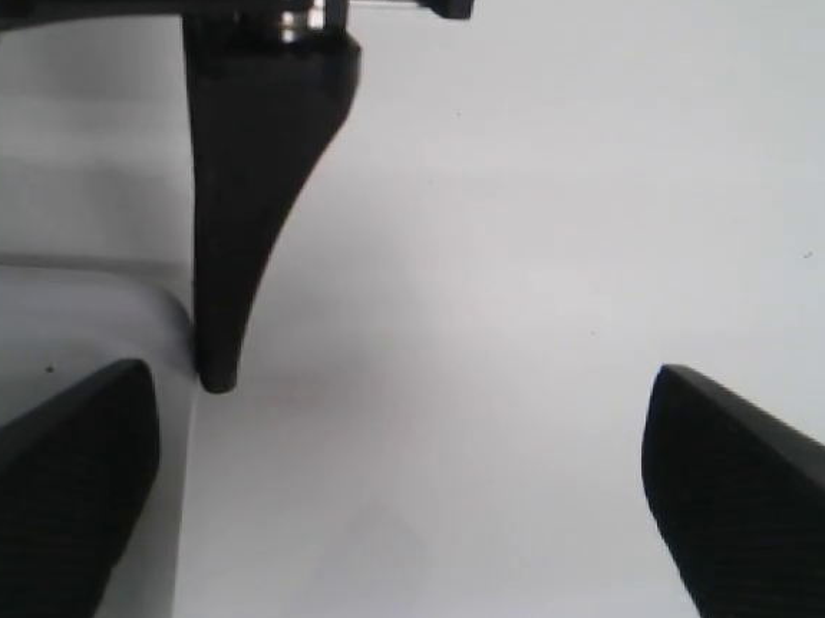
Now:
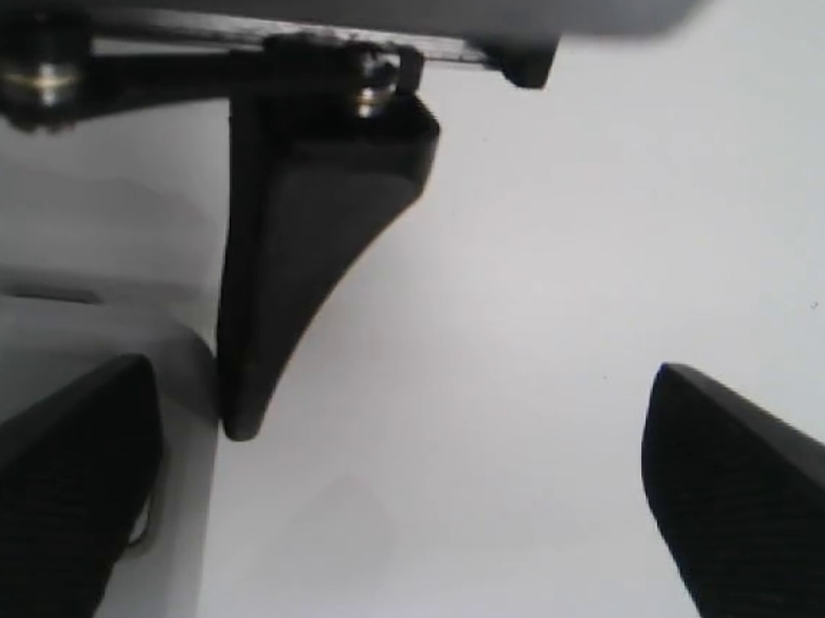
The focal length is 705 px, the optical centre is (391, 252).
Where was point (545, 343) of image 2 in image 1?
[503, 340]
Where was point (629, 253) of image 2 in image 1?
[581, 252]
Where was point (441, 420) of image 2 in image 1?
[403, 416]
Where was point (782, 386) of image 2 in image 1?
[747, 371]
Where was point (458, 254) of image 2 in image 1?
[413, 262]
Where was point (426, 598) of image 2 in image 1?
[396, 586]
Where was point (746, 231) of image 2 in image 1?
[698, 227]
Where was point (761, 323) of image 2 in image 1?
[720, 312]
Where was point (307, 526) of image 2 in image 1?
[276, 520]
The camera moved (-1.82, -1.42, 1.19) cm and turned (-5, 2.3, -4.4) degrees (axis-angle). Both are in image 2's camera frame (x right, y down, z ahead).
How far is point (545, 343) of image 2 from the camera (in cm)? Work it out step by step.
Match in image 1: (503, 340)
Lens distortion: small
Corrected for the turn = (503, 340) rotated by (5, -2.3, 4.4) degrees = (469, 285)
Disparity in x = 469 - 545 = -76 px
Pixels from centre = 469 - 391 = 78 px
Depth = (focal length * move right - pixels from centre * move ahead) / disparity = (705 * (-1.82) - 78 * 1.19) / (-76) = (-1283.1 - 92.82) / (-76) = -1375.92 / (-76) = 18.1 cm
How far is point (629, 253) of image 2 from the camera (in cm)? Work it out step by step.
Match in image 1: (581, 252)
Lens distortion: small
Corrected for the turn = (581, 252) rotated by (5, -2.3, 4.4) degrees = (553, 204)
Disparity in x = 553 - 629 = -76 px
Pixels from centre = 553 - 391 = 162 px
Depth = (focal length * move right - pixels from centre * move ahead) / disparity = (705 * (-1.82) - 162 * 1.19) / (-76) = (-1283.1 - 192.78) / (-76) = -1475.88 / (-76) = 19.4 cm
